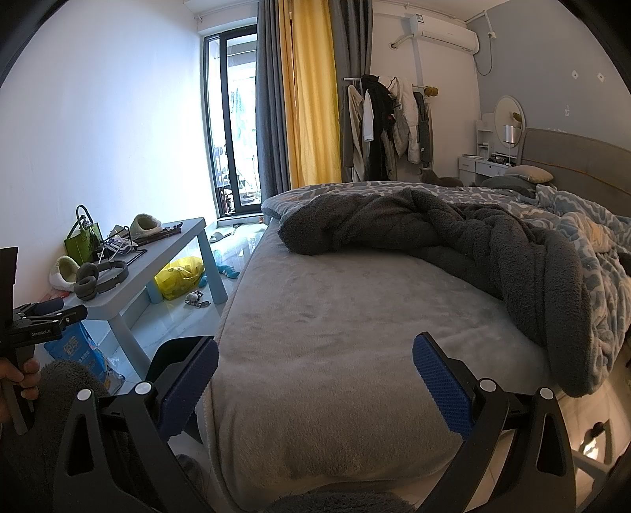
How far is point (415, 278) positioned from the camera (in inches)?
19.73

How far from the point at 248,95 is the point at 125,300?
242.4 cm

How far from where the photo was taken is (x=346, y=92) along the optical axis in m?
1.640

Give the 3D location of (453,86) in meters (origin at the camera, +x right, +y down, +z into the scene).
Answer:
(1.483, -1.926, 1.741)

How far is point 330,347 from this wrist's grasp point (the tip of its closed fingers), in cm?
21.1

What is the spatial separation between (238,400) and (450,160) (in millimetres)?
2759

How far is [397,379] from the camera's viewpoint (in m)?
0.264

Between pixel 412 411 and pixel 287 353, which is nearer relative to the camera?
pixel 412 411

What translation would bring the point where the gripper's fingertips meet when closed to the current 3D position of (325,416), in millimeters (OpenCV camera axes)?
(11, 130, 103)

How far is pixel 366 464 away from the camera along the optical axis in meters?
0.181

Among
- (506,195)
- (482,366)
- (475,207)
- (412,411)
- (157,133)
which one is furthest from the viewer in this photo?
(157,133)

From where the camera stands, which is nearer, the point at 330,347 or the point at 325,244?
the point at 330,347

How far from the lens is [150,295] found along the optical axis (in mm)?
1226

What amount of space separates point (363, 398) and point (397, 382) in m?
0.047

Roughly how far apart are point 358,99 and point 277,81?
0.747 m

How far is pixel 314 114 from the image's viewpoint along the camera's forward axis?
185.1cm

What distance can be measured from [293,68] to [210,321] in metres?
2.137

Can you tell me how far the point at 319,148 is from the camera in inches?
78.80

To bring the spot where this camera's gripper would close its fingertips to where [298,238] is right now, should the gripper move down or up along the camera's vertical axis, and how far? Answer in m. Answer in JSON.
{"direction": "up", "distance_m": 0.103}

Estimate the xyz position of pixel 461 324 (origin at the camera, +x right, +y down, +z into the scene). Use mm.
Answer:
(245, 97, 347)

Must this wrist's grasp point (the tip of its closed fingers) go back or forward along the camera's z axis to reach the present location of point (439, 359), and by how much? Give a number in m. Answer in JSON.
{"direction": "back", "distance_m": 0.046}

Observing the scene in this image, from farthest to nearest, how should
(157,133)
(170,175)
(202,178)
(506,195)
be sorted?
(202,178) → (170,175) → (157,133) → (506,195)

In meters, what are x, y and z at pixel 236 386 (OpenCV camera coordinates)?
(-0.102, 0.155, 0.273)

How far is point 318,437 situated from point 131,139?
66.80 inches

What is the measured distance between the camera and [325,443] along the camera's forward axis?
0.670 ft

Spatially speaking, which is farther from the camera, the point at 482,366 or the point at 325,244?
the point at 325,244

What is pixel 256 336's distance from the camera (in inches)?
13.91
